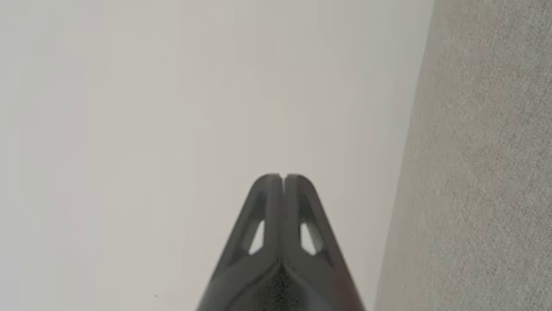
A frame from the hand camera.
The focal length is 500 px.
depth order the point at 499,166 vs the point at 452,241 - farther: The point at 452,241
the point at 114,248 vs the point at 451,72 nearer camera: The point at 451,72
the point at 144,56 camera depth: 61 cm
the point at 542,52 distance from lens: 22 cm
